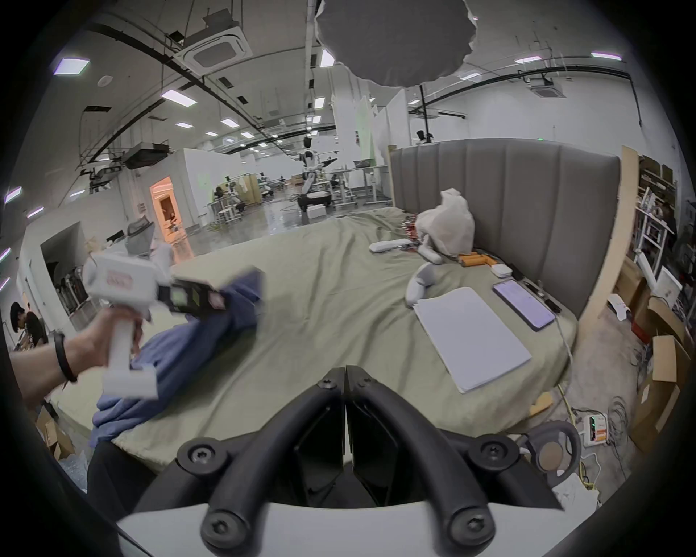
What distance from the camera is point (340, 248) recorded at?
0.747 meters

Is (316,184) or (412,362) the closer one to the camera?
(412,362)

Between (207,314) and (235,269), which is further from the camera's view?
(235,269)

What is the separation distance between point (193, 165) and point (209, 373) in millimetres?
7642

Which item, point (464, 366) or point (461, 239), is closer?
point (464, 366)

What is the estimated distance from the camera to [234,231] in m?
4.063

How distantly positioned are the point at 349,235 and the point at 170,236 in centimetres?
726.3

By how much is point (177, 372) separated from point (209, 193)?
7.691m

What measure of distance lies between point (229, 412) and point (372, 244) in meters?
0.614

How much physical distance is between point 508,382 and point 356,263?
1.663 feet

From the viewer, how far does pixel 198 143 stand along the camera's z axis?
199.64 inches

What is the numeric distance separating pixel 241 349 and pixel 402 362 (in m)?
0.318

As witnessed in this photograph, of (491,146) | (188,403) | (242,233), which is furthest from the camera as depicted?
(242,233)

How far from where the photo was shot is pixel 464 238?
52.4 cm

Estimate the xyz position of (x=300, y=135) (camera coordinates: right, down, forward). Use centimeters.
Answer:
(-168.6, -505.5, 601.4)

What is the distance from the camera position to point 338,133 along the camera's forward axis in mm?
4819

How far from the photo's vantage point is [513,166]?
0.362 metres

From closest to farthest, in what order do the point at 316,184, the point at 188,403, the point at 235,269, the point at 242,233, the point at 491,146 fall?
1. the point at 188,403
2. the point at 491,146
3. the point at 235,269
4. the point at 242,233
5. the point at 316,184

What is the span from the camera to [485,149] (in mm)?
432

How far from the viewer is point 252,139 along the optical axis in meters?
5.951

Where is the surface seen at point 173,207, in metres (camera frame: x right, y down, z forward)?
(-6.030, -2.464, 5.112)

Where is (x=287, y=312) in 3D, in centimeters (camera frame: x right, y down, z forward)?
(-14.4, 8.0, 46.9)

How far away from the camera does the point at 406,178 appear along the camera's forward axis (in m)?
0.940
